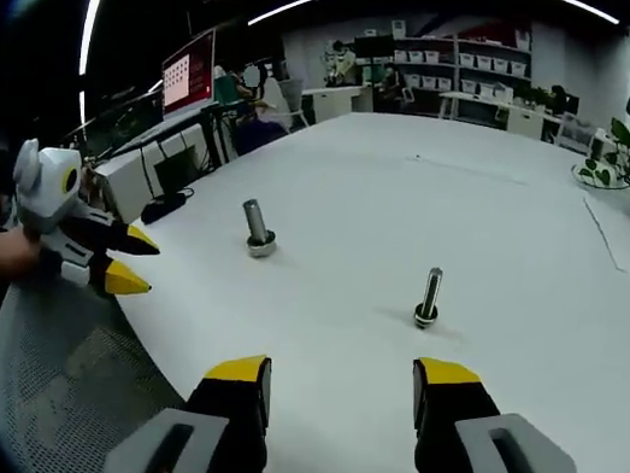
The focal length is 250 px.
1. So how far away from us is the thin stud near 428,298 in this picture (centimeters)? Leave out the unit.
17.8
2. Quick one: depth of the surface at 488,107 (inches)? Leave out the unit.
136.7
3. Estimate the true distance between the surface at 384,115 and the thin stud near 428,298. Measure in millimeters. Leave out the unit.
1064
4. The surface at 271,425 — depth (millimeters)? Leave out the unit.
145
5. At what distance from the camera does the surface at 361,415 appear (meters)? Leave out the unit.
0.142
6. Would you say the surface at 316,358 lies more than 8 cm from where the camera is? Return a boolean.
true
